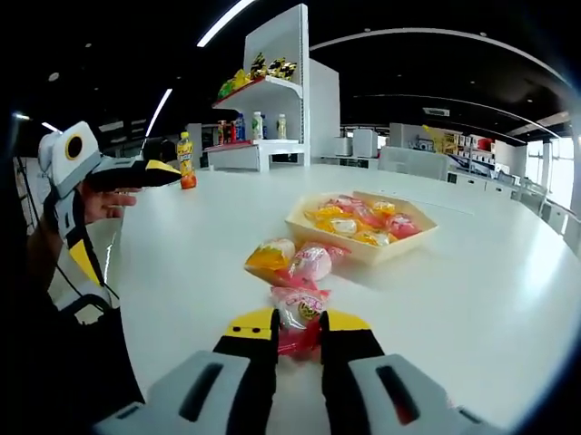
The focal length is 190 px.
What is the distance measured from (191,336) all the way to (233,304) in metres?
0.048

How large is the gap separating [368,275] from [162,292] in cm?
20.8

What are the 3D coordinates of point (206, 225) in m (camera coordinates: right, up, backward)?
(-0.159, -0.012, -0.304)

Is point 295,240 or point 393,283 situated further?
point 295,240

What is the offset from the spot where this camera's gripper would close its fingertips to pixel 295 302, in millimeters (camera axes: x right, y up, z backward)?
(-13, 2, 15)

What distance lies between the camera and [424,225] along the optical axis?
21.6 cm

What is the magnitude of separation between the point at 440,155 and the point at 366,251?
1.066 meters

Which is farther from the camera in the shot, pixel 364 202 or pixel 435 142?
pixel 435 142

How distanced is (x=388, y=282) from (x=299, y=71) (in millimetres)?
1280

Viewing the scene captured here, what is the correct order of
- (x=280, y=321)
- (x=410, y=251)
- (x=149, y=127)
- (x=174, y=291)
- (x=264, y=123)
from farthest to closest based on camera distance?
(x=149, y=127) → (x=264, y=123) → (x=410, y=251) → (x=174, y=291) → (x=280, y=321)

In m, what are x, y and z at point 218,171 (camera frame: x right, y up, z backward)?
(-0.510, 0.297, -1.113)

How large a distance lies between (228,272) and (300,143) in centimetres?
107.2

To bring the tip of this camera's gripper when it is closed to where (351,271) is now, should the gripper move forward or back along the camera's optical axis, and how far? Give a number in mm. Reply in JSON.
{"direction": "forward", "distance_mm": 55}

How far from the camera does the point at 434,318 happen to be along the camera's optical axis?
109 mm

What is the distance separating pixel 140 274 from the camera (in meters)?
0.163

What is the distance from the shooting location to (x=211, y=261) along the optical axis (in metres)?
0.202

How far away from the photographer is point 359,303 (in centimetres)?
14.1

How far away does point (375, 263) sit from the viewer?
0.179 m

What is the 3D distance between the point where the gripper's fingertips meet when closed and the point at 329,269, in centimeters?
4.7

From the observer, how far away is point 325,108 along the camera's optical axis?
2836mm

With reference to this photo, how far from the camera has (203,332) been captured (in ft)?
0.361

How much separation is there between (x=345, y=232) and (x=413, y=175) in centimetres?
98.5

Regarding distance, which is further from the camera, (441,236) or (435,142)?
(435,142)

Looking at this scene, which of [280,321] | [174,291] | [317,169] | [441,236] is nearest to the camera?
[280,321]

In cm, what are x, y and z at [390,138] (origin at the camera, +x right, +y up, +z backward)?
(314.2, 274.2, -556.7)

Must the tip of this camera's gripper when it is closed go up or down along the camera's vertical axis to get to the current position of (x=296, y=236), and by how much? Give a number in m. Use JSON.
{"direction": "up", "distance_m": 0.033}

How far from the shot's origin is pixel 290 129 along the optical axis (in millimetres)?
1121
